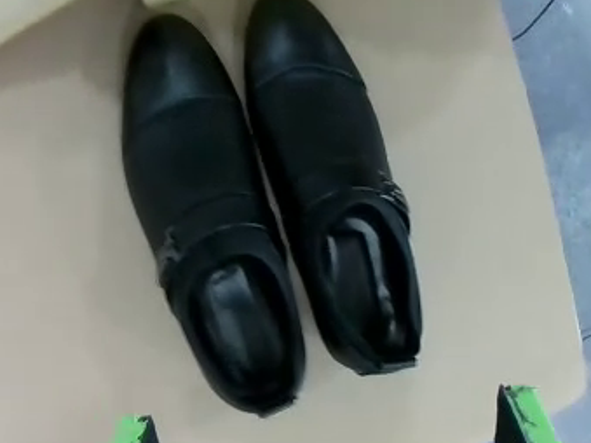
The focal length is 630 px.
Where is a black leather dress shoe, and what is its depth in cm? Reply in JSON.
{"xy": [194, 177], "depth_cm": 37.7}
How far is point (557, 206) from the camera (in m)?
1.501
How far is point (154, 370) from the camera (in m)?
0.446
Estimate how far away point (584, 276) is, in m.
1.530
